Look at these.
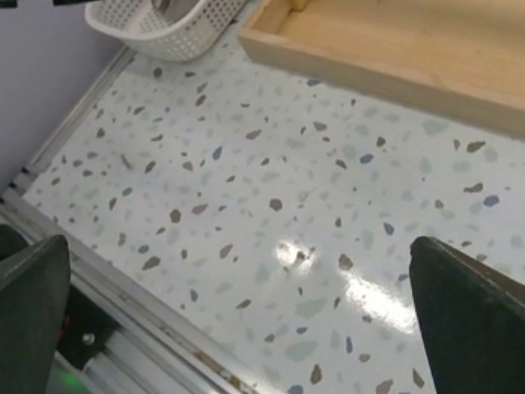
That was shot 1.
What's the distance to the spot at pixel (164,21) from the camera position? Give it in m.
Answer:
Around 0.956 meters.
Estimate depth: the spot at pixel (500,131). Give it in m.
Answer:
Around 0.635 meters.
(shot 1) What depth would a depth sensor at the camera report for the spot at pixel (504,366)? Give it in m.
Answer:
Around 0.098 meters.
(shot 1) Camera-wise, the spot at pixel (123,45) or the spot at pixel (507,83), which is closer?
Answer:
The spot at pixel (507,83).
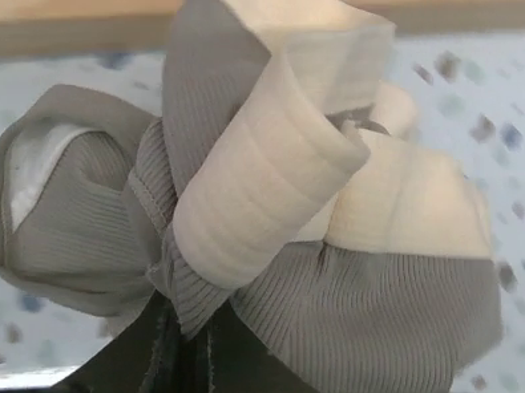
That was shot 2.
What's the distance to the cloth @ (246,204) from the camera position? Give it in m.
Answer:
Around 0.105 meters.
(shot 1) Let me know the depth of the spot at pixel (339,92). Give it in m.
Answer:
Around 0.748 meters.
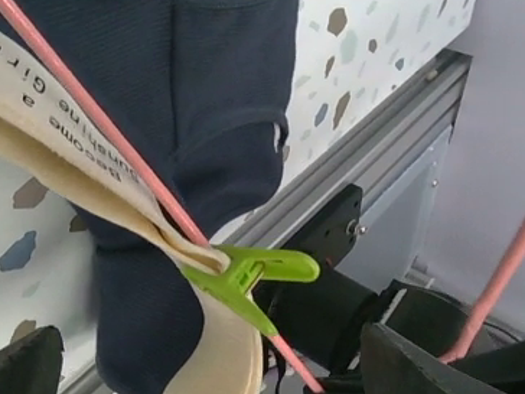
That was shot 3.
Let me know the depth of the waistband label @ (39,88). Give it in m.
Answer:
Around 0.147 meters.
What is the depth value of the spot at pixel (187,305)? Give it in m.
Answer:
Around 0.234 meters.
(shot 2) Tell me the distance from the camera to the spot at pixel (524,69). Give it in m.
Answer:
Around 0.388 meters.
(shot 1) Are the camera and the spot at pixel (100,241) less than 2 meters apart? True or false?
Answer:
True.
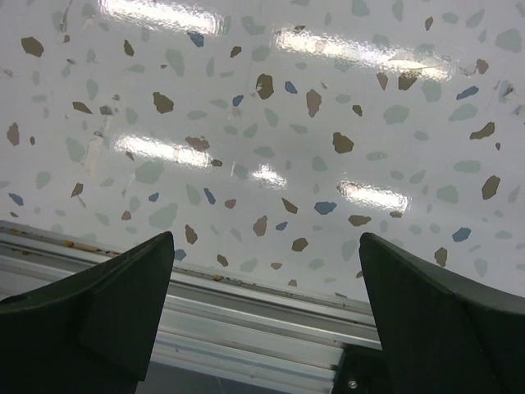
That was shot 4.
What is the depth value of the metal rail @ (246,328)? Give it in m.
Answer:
Around 0.330 meters.
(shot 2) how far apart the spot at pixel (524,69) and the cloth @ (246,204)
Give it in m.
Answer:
Around 0.355 meters.
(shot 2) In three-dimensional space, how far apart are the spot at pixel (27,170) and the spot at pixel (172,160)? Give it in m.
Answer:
Around 0.061 meters.
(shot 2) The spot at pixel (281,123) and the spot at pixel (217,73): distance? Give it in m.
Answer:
Around 0.034 meters.
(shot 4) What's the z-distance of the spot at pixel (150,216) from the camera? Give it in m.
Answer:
Around 0.302 meters.
